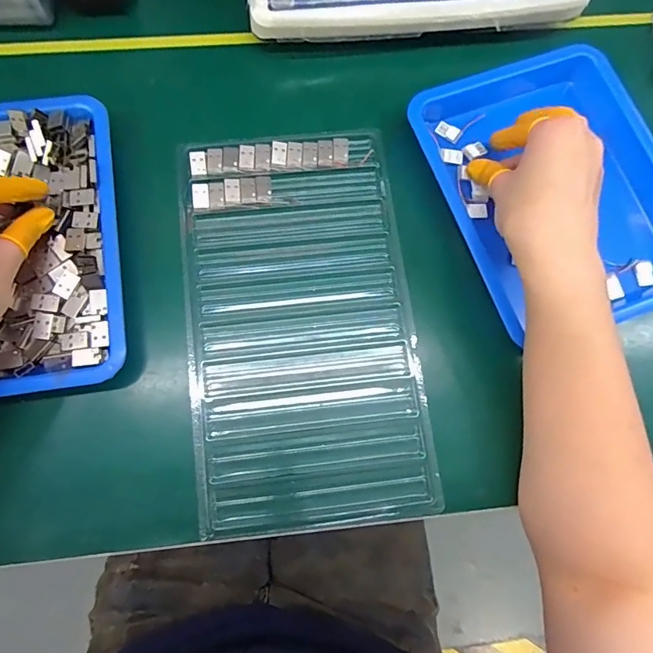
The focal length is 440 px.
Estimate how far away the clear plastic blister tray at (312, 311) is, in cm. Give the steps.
Edges: (281, 138), (317, 530)
Physical size ≈ 29.1 cm
Apparent size = sqrt((317 - 281)^2 + (530 - 138)^2) = 394 px
Distance from the camera = focal length * physical size / apparent size = 440 * 29.1 / 394 = 32.5 cm
